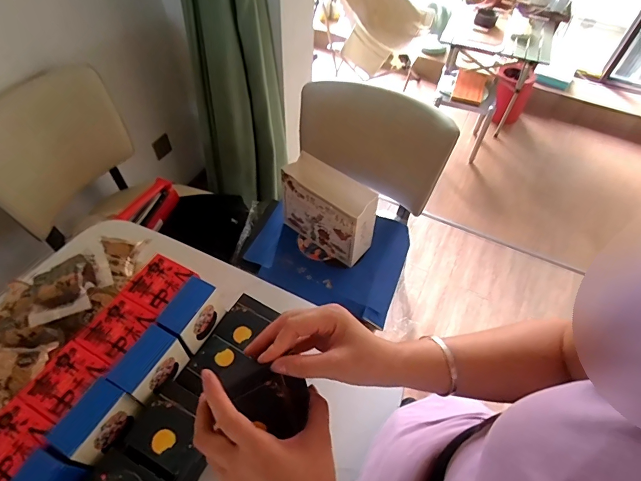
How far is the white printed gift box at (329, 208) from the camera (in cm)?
111.2
